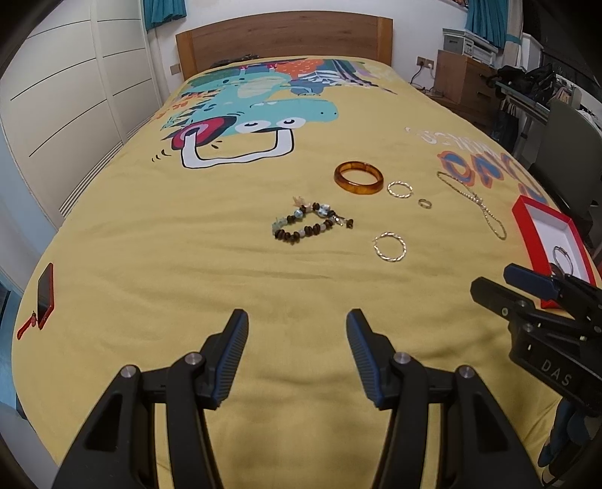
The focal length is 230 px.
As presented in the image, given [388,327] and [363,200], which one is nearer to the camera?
[388,327]

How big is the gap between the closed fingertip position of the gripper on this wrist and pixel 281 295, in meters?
0.098

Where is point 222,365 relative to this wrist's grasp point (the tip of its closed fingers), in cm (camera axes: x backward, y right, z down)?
(5.6, -2.8, 0.6)

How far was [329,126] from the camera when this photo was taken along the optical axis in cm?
45.8

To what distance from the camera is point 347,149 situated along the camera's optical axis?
0.385m

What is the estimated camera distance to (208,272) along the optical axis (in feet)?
0.811

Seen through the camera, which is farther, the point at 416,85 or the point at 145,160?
the point at 416,85

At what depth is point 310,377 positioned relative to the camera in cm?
18.1

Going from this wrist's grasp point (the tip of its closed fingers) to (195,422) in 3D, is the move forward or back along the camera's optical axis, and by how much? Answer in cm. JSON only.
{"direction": "back", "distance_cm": 8.4}

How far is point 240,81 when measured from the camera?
950 mm

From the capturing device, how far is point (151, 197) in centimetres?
35.5

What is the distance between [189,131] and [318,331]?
0.609 metres

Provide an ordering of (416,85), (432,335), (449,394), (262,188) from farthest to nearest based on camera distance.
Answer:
(416,85) → (262,188) → (432,335) → (449,394)

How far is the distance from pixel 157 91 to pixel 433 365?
2.160m

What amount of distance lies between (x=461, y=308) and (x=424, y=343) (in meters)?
0.063

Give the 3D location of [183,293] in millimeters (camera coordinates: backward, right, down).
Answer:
(-233, -127, 44)

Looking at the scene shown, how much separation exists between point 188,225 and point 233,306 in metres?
0.146

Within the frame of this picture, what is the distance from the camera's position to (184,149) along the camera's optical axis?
45.9 centimetres

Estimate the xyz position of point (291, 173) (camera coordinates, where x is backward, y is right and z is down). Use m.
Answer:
(-0.346, -0.011, -0.125)

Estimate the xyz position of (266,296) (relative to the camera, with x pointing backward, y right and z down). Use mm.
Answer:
(-228, -32, 43)

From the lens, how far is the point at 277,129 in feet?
1.479

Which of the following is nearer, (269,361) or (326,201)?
(269,361)

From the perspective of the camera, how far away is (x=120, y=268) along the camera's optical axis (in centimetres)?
26.0

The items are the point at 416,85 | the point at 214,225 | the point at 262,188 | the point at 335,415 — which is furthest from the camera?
the point at 416,85

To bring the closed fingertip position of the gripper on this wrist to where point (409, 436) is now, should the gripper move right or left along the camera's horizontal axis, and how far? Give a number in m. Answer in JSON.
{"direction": "right", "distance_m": 0.030}

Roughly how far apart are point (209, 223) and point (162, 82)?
1.906 meters

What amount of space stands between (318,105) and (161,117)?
662 millimetres
